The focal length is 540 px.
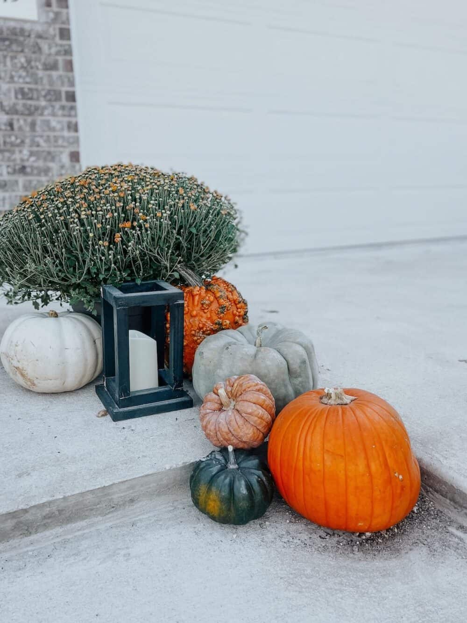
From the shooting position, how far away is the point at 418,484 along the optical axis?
1585mm

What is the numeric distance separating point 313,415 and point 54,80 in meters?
3.37

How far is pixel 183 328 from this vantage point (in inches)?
81.6

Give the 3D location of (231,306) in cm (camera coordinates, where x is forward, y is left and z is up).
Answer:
(224, 1, 2)

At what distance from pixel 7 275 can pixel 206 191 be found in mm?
932

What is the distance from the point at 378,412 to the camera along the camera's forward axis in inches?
62.4

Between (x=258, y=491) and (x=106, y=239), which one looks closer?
(x=258, y=491)

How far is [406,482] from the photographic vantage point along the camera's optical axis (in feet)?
5.02

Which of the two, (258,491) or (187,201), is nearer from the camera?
(258,491)

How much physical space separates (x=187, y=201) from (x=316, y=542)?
1389mm

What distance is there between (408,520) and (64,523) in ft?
3.34

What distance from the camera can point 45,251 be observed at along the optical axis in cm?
214

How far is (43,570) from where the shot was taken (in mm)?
1401

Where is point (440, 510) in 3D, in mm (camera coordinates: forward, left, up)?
(1647, -634, -609)

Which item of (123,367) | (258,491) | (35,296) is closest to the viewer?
(258,491)

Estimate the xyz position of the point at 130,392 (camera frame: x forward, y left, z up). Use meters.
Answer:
(1.99, 0.38, -0.30)

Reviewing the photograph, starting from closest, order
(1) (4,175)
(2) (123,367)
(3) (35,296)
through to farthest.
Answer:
(2) (123,367) < (3) (35,296) < (1) (4,175)

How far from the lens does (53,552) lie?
1472 millimetres

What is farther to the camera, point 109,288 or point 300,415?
point 109,288

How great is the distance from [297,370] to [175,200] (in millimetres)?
854

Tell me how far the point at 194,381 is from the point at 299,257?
12.2ft

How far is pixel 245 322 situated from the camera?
7.76ft

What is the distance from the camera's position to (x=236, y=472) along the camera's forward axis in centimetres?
158
